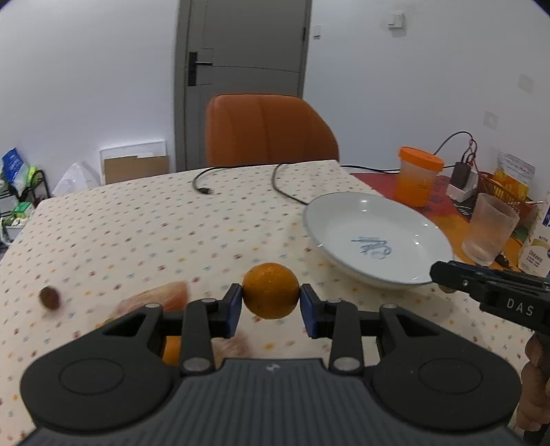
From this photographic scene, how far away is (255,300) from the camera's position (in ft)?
0.434

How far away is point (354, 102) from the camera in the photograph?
120.8 cm

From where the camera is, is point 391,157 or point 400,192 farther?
point 391,157

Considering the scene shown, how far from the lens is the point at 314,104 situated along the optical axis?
1563 millimetres

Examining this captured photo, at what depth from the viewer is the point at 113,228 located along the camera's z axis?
31.9cm

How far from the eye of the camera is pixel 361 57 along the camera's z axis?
1.056 meters

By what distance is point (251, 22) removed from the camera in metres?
1.255

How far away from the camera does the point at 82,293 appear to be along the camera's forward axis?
0.706 ft

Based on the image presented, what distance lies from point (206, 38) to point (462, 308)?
1747 mm

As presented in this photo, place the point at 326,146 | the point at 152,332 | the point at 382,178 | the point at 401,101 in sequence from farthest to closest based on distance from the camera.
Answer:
the point at 401,101 > the point at 326,146 > the point at 382,178 > the point at 152,332

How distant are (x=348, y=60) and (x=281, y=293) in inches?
57.89

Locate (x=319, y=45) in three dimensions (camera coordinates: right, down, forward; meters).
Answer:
(0.304, -1.211, 1.350)

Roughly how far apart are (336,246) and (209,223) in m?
0.174

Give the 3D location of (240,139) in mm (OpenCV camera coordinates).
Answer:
(-84, -233, 635)

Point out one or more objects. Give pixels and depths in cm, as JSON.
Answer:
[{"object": "dotted tablecloth", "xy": [137, 226], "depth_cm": 32.9}]

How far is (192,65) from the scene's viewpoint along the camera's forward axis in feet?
4.265

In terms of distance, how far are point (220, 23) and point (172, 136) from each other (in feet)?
2.712

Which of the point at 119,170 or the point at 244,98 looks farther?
the point at 119,170
